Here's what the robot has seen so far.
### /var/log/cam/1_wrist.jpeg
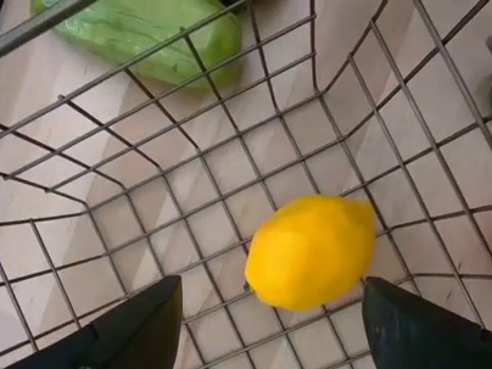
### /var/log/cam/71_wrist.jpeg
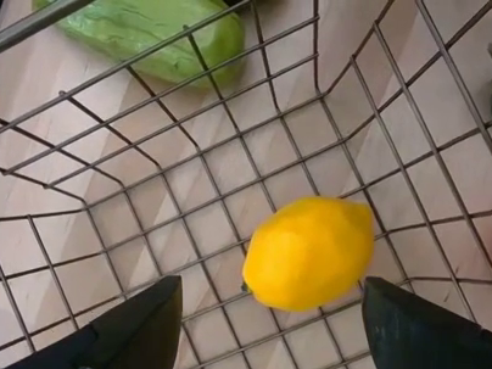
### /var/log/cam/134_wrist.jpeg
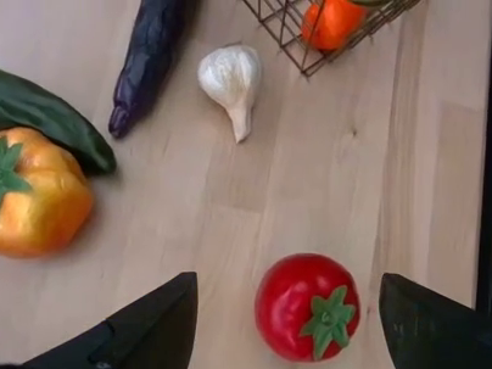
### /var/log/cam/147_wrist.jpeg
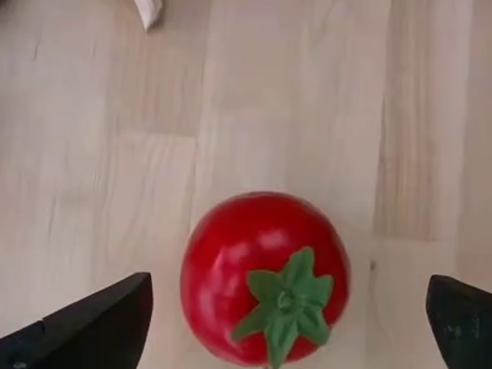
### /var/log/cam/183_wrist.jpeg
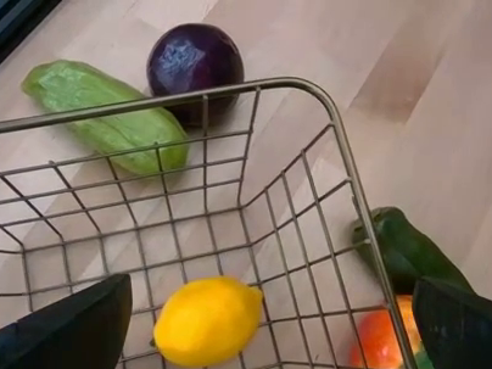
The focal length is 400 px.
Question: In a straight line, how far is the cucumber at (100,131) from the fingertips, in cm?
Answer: 20.8 centimetres

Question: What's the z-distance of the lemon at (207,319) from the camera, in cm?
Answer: 23.2 centimetres

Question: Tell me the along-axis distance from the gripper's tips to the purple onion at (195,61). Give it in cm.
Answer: 20.0 centimetres

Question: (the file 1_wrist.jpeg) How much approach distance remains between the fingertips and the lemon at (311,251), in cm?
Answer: 7.0 centimetres

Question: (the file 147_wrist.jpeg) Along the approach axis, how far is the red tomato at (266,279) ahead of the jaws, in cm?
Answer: 2.3 centimetres

